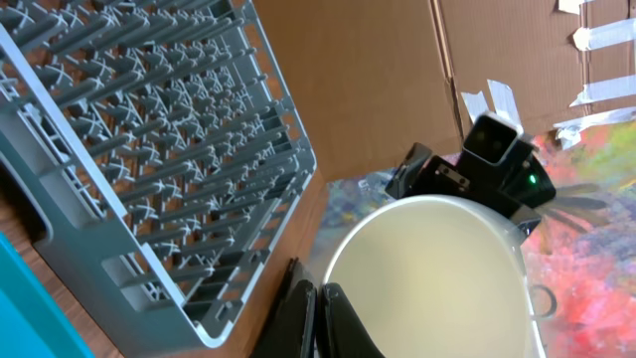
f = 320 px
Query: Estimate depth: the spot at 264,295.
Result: 22.8 inches
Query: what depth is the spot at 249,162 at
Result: 22.5 inches
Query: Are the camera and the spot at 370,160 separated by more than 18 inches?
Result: yes
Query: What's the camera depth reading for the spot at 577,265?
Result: 40.1 inches
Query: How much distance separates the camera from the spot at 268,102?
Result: 26.2 inches
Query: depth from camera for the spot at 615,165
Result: 34.3 inches
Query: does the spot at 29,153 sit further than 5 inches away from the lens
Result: yes
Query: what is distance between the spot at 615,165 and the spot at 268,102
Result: 37.1 inches
